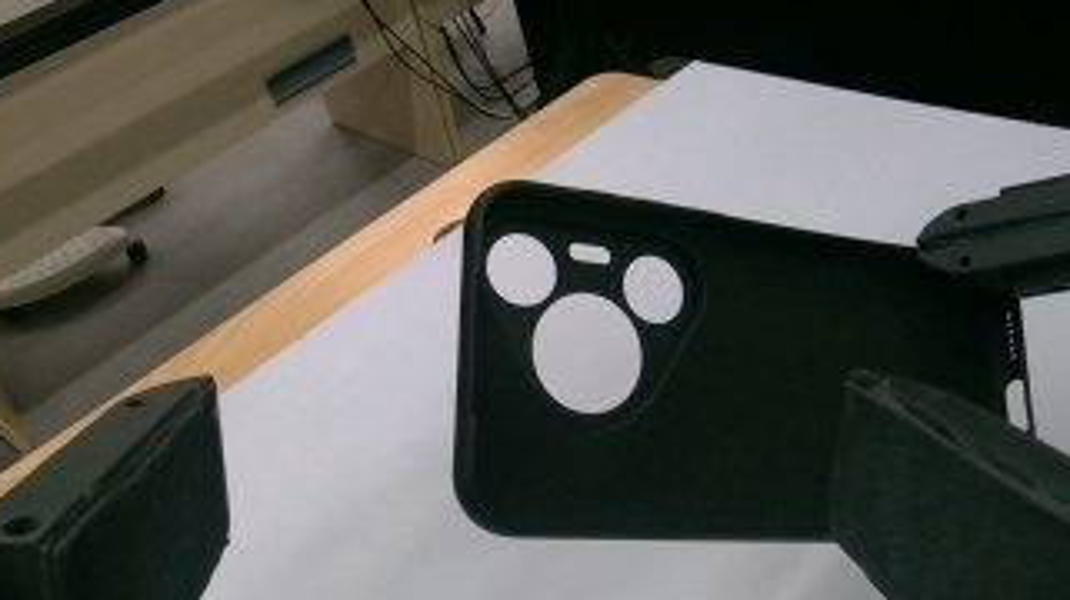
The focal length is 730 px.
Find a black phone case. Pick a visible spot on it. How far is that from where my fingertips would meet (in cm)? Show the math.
Where the fingertips would meet: pixel (516, 413), depth ~ 11.4 cm
Black phone case: pixel (695, 461), depth ~ 17.0 cm
Ahead = object depth - fingertip depth = 17.0 - 11.4 = 5.6 cm
Right of the fingertips ~ 4.7 cm
Down from the fingertips ~ 1.5 cm
Distance = sqrt(ahead**2 + right**2 + down**2) = sqrt(5.6**2 + 4.7**2 + 1.5**2) = 7.5 cm
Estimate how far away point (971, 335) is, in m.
0.20
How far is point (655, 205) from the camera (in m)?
0.17
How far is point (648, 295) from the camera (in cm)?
41.4
